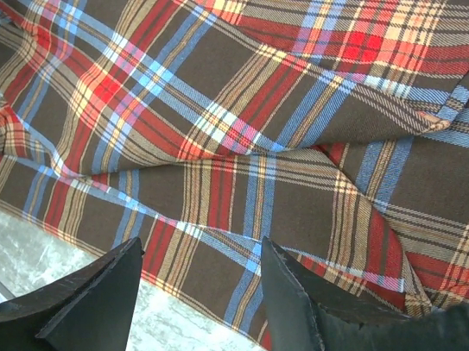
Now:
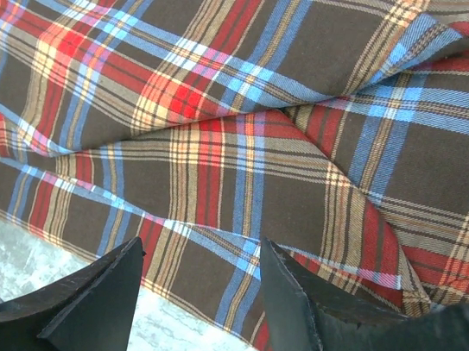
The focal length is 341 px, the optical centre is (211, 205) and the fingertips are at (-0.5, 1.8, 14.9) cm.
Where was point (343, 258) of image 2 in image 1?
[349, 261]
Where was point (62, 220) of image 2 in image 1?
[77, 219]
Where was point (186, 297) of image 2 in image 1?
[196, 297]
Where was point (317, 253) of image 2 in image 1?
[324, 257]
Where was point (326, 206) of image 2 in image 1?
[334, 212]
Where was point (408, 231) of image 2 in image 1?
[411, 238]
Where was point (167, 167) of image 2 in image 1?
[181, 171]
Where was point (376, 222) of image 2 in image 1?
[381, 228]
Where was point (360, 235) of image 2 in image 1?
[366, 240]
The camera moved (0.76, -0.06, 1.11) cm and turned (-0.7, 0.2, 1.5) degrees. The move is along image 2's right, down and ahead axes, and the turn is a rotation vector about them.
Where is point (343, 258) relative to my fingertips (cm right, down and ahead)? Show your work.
In image 1: (349, 261)
Lens distortion: small
With the camera's turn undone = (349, 261) rotated by (0.7, -0.2, -1.5) degrees = (349, 253)
Parallax in x = 349 - 343 = 6 px, too small to triangulate
Estimated depth ≈ 18.9 cm
Right of the camera = (x - centre x) × depth / focal length = (343 - 211) × 18.9 / 341 = 7.3 cm
Down from the camera = (y - centre y) × depth / focal length = (258 - 205) × 18.9 / 341 = 2.9 cm
Offset = (right, down, depth) - fingertips = (7.3, 2.9, 18.9) - (-0.5, 1.8, 14.9) = (7.8, 1.1, 4.0) cm
Would the fingertips close on that exact spot? no
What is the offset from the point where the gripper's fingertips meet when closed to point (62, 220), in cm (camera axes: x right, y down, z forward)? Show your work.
In image 1: (77, 219)
Lens distortion: small
With the camera's turn undone = (77, 219) rotated by (0.7, -0.2, -1.5) degrees = (76, 218)
Parallax in x = 76 - 62 = 14 px
Pixels from centre = 76 - 211 = -135 px
Depth = (focal length × move right - pixels from centre × move ahead) / parallax = (341 × 0.76 - (-135) × 1.11) / 14 = (259.16 - (-149.85)) / 14 = 409.01 / 14 = 29.2 cm
Right of the camera = (x - centre x) × depth / focal length = (62 - 211) × 29.2 / 341 = -12.8 cm
Down from the camera = (y - centre y) × depth / focal length = (220 - 205) × 29.2 / 341 = 1.3 cm
Offset = (right, down, depth) - fingertips = (-12.8, 1.3, 29.2) - (-0.5, 1.8, 14.9) = (-12.3, -0.5, 14.3) cm
Would the fingertips close on that exact spot? no
